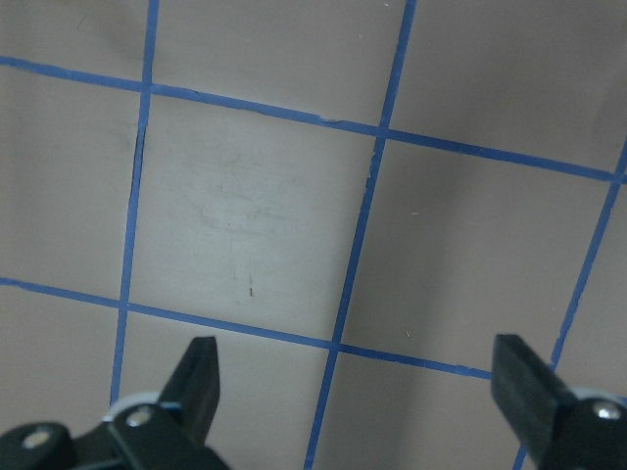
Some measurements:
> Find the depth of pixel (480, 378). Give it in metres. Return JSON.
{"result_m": 0.511}
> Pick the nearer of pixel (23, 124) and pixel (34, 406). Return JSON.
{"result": "pixel (23, 124)"}
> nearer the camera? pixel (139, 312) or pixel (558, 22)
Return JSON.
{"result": "pixel (558, 22)"}
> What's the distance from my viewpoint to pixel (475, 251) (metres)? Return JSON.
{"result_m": 0.476}
